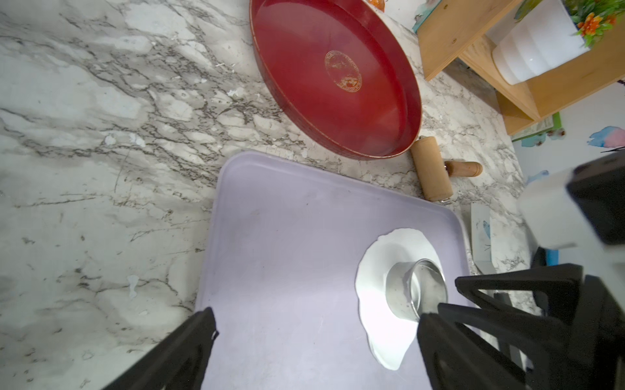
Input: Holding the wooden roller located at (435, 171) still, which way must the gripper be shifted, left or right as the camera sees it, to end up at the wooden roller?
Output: right
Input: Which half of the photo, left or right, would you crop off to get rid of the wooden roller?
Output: right
